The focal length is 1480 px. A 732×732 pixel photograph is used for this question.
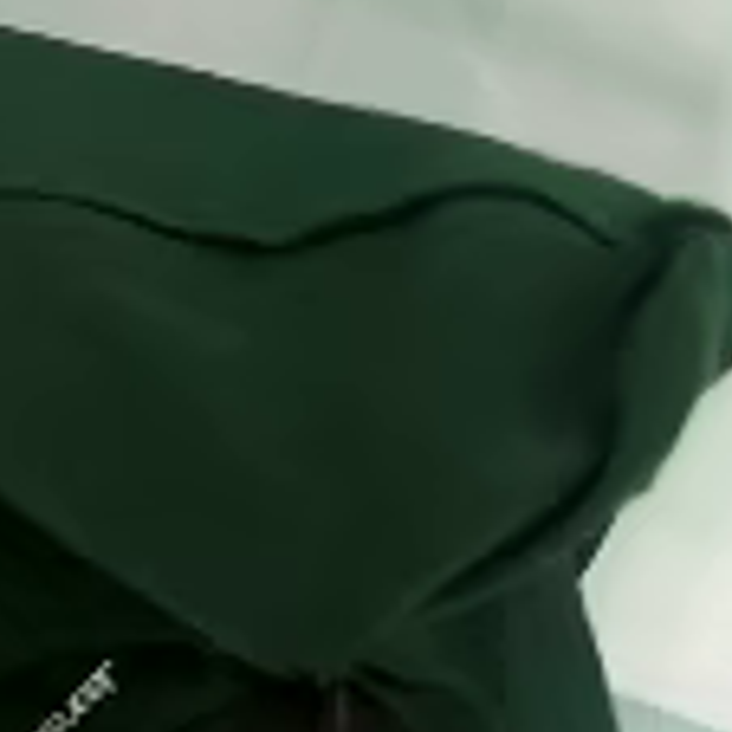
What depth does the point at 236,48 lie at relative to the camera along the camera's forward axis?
11.87 inches

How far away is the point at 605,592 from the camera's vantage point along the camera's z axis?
0.325m

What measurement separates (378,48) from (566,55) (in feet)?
0.121

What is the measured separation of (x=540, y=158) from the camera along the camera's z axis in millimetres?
293

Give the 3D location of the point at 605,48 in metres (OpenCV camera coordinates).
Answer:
(0.046, -0.061, 0.293)

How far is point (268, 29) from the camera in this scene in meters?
0.300

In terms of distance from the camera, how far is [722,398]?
309 millimetres

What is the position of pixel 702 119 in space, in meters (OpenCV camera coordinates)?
(0.065, -0.048, 0.294)

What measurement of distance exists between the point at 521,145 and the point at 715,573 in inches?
3.98

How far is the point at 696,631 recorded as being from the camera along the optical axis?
325 millimetres

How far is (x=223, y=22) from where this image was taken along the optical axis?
0.986 feet

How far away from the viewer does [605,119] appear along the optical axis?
29.7 centimetres

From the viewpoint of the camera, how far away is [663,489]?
0.316m

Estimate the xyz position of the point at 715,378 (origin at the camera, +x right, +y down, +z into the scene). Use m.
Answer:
(0.071, 0.003, 0.305)
